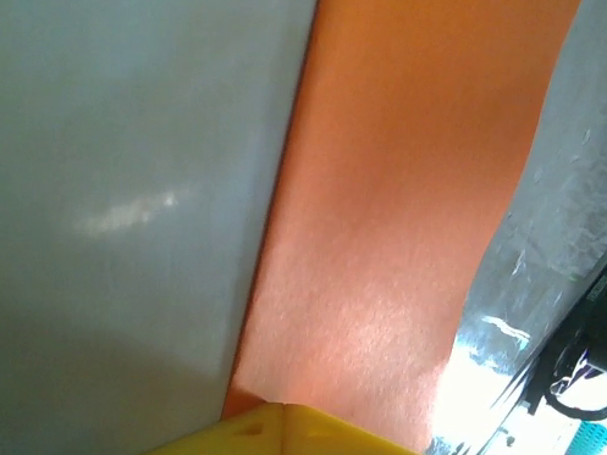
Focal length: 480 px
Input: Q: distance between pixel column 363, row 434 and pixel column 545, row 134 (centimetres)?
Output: About 12.0 cm.
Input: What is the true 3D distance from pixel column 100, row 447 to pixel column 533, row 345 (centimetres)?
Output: About 28.4 cm.
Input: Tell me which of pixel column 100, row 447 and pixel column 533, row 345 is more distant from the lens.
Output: Pixel column 533, row 345.
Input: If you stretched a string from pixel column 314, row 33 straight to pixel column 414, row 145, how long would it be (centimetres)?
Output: About 3.7 cm.
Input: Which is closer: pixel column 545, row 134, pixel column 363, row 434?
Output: Pixel column 363, row 434.
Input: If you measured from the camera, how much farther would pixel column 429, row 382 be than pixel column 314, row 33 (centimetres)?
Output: About 9.3 cm.
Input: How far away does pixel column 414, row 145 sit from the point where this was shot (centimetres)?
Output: About 9.5 cm.
